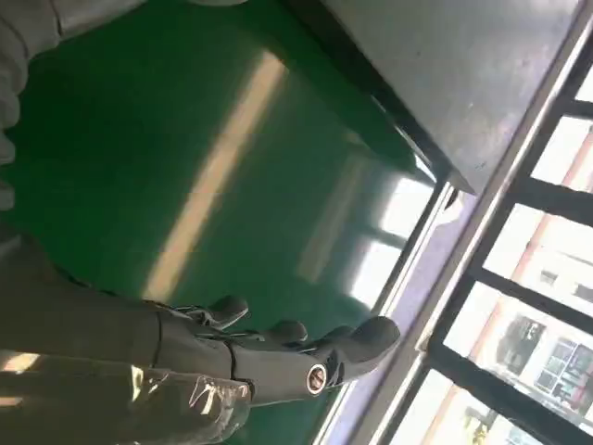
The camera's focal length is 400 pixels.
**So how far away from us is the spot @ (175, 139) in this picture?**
About 31.0 cm.

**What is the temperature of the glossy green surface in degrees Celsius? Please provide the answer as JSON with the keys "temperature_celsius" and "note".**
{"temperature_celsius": null, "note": "The temperature cannot be determined from the photo."}

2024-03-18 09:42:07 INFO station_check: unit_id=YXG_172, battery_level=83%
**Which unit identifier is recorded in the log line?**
The recorded unit identifier is YXG_172.

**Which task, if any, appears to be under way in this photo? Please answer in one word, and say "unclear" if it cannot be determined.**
Unclear

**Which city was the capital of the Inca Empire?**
The capital of the Inca Empire was Cusco.

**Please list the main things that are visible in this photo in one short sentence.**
The photo shows grey robotic fingers, a glossy green surface, a metallic panel, and dark-framed windows with a building outside.

